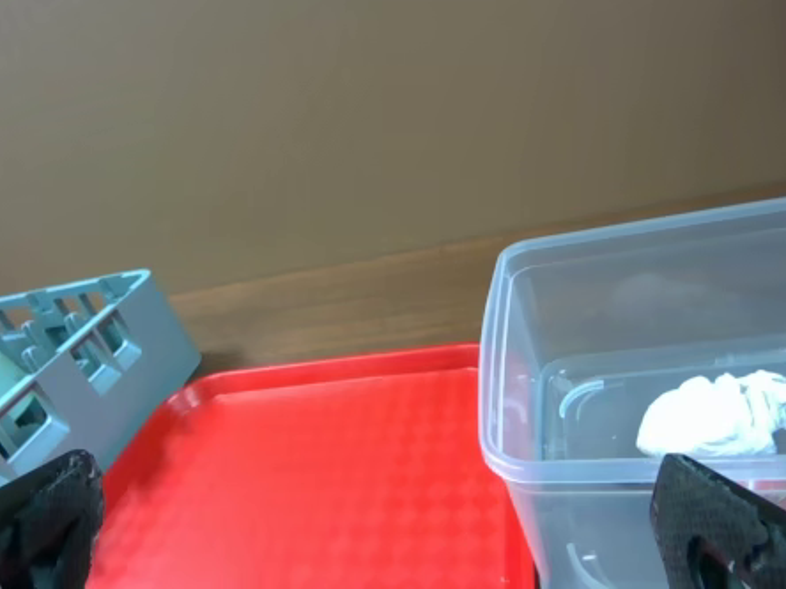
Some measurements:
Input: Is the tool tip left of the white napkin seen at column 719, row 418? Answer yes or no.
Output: yes
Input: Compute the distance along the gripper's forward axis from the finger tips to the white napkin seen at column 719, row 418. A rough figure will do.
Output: 14 cm
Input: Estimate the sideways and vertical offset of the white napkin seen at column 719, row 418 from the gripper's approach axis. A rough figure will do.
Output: 16 cm to the right / 10 cm down
